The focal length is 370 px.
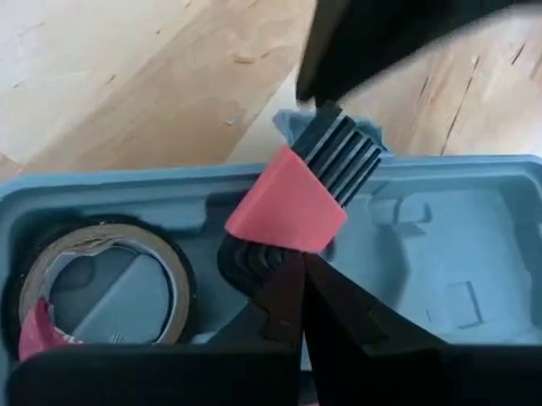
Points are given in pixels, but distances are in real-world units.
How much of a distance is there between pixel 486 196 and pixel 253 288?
0.120 m

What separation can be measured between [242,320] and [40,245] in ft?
0.230

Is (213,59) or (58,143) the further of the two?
(213,59)

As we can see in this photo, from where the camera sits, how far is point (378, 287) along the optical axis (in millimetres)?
137

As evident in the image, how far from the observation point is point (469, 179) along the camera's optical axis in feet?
0.523

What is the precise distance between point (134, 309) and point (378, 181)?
0.098 meters

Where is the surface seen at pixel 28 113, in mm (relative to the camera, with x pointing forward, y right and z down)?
(115, -77, -29)

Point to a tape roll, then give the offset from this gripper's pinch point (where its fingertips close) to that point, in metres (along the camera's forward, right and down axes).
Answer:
(106, 283), offset (-0.002, -0.058, 0.005)

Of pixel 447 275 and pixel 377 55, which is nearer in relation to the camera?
pixel 377 55

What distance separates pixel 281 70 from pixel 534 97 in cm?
15.5

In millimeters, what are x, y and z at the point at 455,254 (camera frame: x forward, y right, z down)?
(153, 77, 21)

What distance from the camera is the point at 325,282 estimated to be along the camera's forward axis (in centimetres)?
8.4

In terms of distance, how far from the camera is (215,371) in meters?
0.034

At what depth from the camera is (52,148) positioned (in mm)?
114

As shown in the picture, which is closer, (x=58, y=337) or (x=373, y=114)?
(x=58, y=337)

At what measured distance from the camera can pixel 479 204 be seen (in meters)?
0.164

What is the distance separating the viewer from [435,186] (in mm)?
156

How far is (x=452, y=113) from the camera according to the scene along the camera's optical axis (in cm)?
18.0
